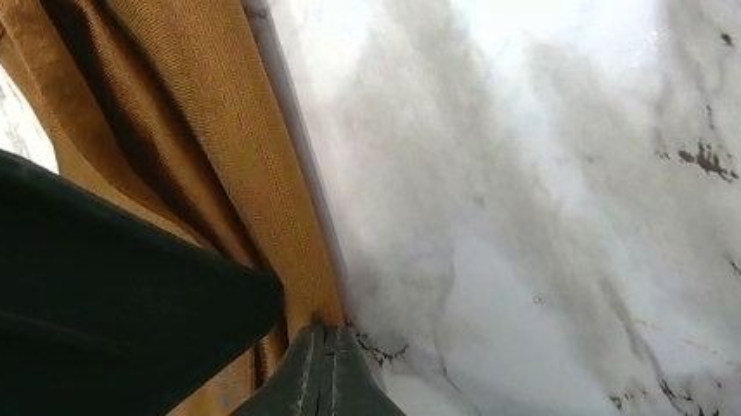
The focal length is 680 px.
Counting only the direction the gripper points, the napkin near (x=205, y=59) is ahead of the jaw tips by 4.5 centimetres.
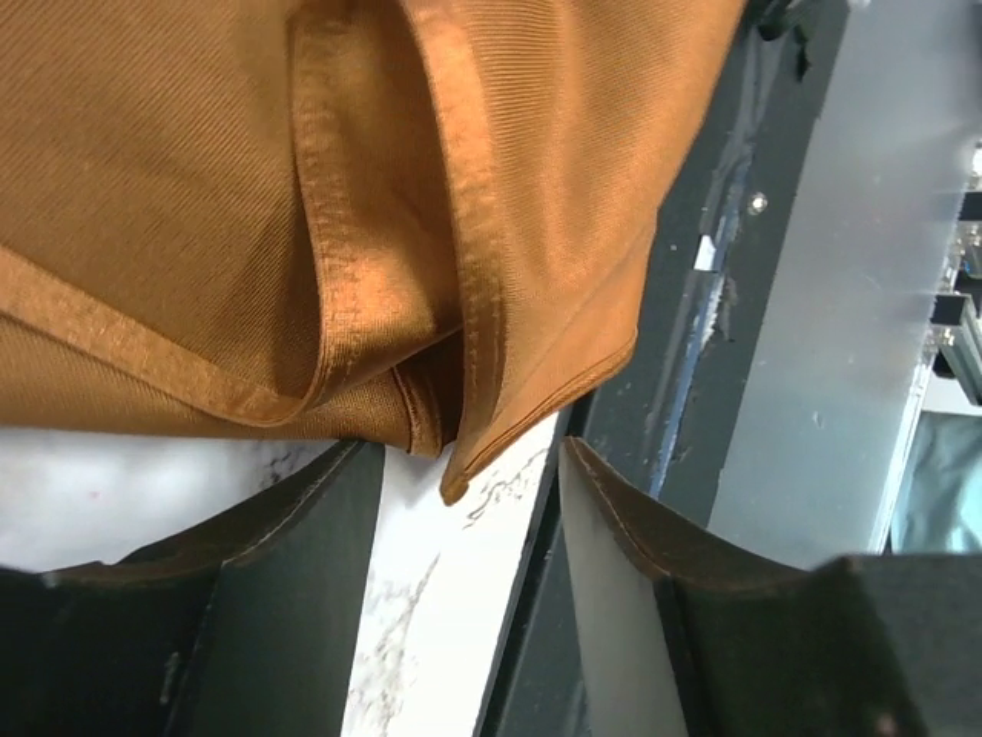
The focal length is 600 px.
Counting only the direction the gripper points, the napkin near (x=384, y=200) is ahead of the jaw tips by 1.8 centimetres.
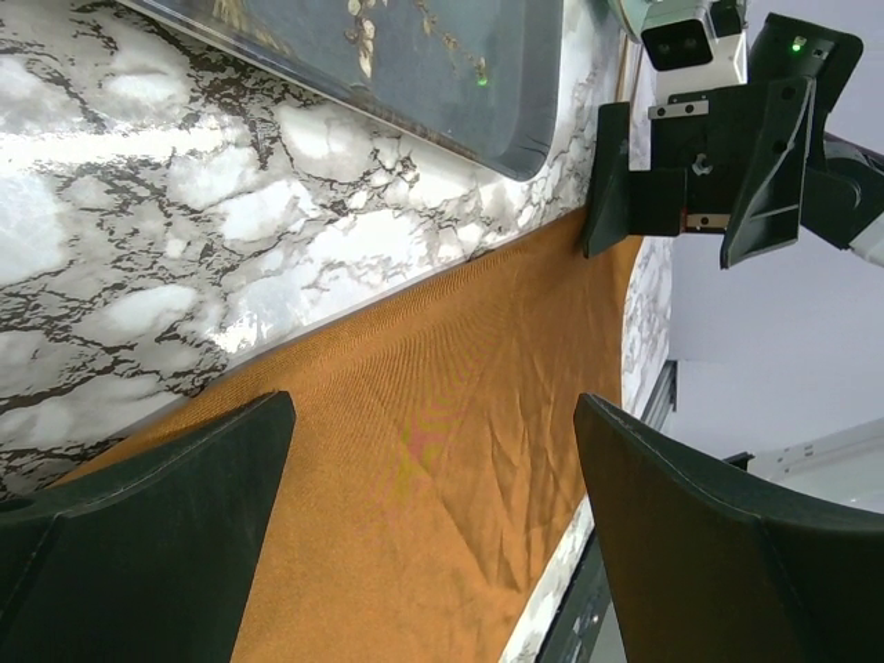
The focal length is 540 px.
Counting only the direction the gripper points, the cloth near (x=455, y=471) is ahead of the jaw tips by 3.2 centimetres.
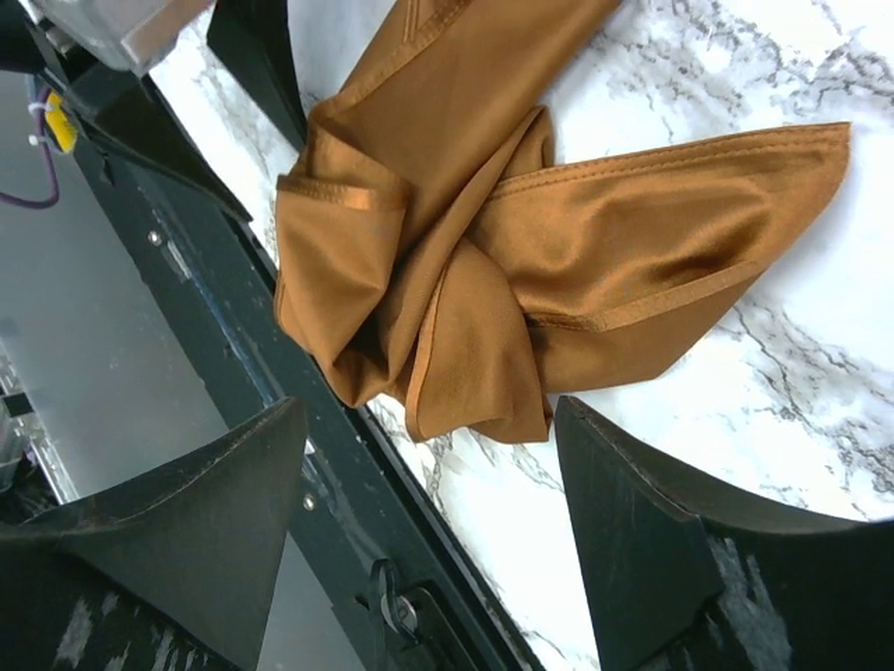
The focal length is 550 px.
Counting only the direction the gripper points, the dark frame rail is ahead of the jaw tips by 21.3 centimetres.
